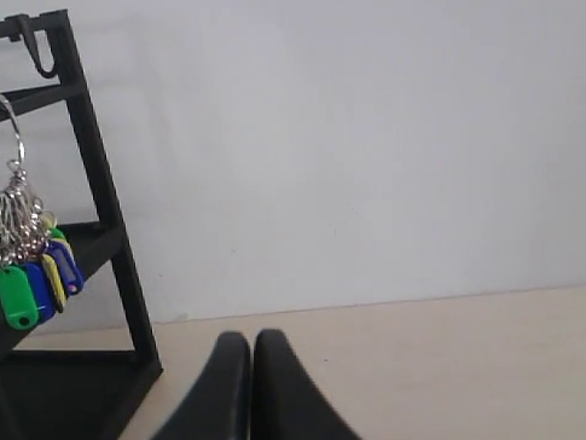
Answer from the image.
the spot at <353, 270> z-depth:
724 millimeters
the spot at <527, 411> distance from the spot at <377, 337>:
180 millimeters
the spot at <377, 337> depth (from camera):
673 millimeters
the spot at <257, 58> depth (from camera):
637 millimeters
